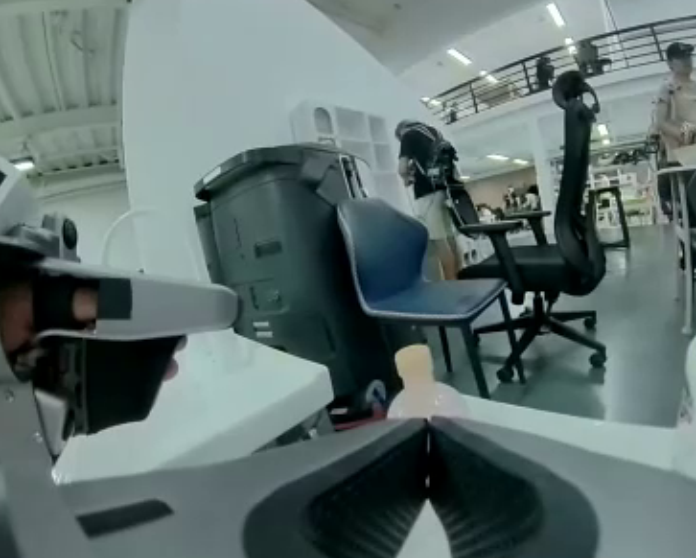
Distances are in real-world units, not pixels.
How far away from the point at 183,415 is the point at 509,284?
96.1cm

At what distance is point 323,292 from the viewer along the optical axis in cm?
95.2

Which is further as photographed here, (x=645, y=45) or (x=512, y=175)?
(x=512, y=175)

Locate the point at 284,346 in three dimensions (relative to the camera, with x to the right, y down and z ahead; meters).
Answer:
(-0.226, 0.234, 1.030)

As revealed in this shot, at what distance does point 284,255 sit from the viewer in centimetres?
93.7

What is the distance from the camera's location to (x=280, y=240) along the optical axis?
933 millimetres

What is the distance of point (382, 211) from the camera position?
3.561 feet

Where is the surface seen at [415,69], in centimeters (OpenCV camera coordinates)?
(128.9, -480.4, 560.9)

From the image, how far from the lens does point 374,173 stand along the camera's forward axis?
8.405 feet

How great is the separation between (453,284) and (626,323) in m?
0.964

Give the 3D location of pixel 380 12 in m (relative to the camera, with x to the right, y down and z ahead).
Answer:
(0.300, -5.064, 4.335)

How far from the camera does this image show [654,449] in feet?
0.384

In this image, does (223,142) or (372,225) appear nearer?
(372,225)

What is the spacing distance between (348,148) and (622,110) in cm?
460.3

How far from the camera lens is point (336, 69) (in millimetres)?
2506

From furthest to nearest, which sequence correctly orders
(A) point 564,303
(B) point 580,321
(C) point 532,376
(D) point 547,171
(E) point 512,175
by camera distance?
(E) point 512,175, (D) point 547,171, (A) point 564,303, (B) point 580,321, (C) point 532,376

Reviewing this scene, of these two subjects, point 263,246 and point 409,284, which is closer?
point 263,246

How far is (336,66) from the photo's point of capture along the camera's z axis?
2.511 m

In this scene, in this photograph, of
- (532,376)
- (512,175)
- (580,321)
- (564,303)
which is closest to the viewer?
(532,376)

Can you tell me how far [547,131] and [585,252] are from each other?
16.115ft

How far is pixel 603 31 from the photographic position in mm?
2863

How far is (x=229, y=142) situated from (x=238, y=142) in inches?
2.91

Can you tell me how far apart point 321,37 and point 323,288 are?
2.815 metres
